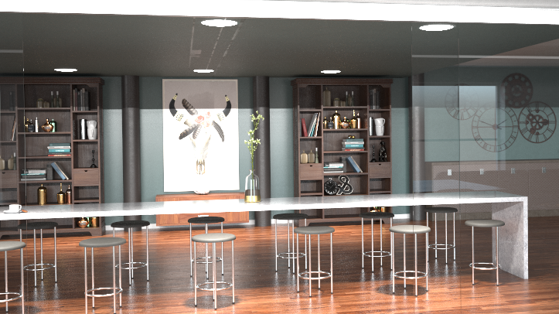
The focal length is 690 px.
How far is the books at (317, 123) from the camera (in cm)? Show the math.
Opposite edges: (318, 112), (316, 136)
True span ~ 32.5 cm
Apparent span = sqrt((318 - 316)**2 + (136 - 112)**2) = 24 px
Distance = focal length * true span / apparent span = 690 * 32.5 / 24 = 934.4 cm
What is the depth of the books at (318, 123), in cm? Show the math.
Opposite edges: (318, 112), (317, 136)
True span ~ 32.2 cm
Apparent span = sqrt((318 - 317)**2 + (136 - 112)**2) = 24 px
Distance = focal length * true span / apparent span = 690 * 32.2 / 24 = 925.8 cm
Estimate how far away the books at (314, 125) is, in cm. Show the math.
Opposite edges: (316, 113), (312, 137)
True span ~ 33.4 cm
Apparent span = sqrt((316 - 312)**2 + (137 - 113)**2) = 24 px
Distance = focal length * true span / apparent span = 690 * 33.4 / 24 = 960.2 cm
